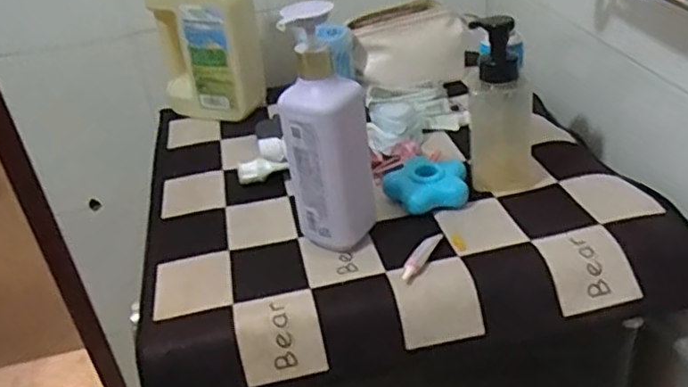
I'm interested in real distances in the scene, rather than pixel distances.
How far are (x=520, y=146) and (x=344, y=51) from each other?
1.097ft

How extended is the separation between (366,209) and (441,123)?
27.4 cm

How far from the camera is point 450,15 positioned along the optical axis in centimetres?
100.2

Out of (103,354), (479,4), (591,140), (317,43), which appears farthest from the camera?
(103,354)

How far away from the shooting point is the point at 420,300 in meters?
0.67

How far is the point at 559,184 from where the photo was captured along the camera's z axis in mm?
789

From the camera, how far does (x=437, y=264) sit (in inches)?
26.79

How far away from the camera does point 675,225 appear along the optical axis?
0.69m

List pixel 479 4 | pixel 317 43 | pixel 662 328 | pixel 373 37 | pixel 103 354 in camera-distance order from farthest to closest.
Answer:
pixel 103 354 > pixel 479 4 > pixel 373 37 > pixel 662 328 > pixel 317 43

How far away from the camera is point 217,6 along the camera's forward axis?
0.89 metres

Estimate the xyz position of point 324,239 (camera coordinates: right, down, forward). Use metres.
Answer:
(-0.021, 0.050, 0.718)

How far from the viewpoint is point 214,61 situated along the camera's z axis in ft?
3.17

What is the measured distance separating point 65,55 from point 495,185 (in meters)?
0.80

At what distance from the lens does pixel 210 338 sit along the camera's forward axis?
648 millimetres

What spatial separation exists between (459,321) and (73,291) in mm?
1006

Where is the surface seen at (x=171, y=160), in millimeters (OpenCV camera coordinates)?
(-247, -47, 943)

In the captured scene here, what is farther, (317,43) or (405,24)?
(405,24)

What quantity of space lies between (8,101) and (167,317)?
69.2 centimetres

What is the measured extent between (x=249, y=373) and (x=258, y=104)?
51.1 centimetres

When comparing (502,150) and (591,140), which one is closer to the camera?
(502,150)

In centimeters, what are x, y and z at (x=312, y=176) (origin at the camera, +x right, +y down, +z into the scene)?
(-3.2, -1.8, 66.7)

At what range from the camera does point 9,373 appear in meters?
1.74

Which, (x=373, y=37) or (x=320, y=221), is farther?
(x=373, y=37)
